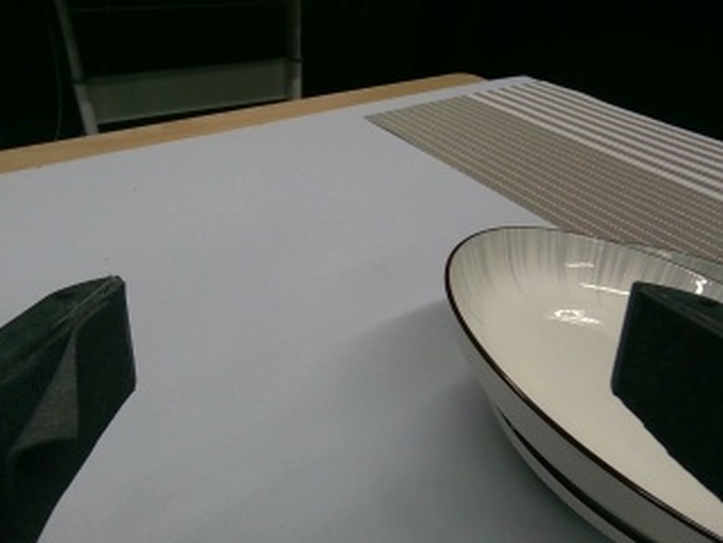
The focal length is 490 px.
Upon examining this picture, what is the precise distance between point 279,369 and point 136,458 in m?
0.073

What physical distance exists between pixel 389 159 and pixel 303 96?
5.139 ft

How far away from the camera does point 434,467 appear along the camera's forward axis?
0.205 m

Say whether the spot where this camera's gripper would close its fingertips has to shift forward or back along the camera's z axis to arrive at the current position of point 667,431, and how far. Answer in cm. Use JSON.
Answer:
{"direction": "back", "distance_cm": 3.3}

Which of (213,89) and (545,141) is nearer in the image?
(545,141)

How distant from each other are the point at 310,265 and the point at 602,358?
167mm

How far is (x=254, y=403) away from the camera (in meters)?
0.219

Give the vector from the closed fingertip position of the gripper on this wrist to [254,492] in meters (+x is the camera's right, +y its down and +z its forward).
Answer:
(-0.042, 0.078, 0.073)

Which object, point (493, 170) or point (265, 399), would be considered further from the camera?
point (493, 170)

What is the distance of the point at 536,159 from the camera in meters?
0.455

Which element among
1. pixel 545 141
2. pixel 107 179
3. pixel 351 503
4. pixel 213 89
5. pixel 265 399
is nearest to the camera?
pixel 351 503

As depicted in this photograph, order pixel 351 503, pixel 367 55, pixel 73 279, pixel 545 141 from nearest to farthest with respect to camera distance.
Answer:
pixel 351 503, pixel 73 279, pixel 545 141, pixel 367 55

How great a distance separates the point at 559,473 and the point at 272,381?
12.7 cm

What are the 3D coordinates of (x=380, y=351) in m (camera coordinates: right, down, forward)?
(0.009, 0.041, 0.253)

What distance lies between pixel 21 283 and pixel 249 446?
6.91 inches

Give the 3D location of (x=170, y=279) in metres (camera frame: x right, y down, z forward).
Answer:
(-0.113, 0.005, 0.282)

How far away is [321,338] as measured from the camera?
0.256 m

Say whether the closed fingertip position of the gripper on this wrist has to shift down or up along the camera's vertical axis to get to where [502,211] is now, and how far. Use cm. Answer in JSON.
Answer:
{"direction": "up", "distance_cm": 5.3}

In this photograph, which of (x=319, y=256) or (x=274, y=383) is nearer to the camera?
(x=274, y=383)

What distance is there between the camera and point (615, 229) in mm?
369

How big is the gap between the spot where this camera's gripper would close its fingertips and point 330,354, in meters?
0.140

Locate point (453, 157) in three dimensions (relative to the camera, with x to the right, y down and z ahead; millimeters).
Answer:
(81, -102, 447)

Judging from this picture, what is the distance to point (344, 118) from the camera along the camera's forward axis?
508 millimetres

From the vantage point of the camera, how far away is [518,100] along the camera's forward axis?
23.05 inches

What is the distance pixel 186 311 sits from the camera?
0.862 ft

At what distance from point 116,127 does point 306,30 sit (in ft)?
2.448

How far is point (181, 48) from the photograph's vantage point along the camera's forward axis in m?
1.549
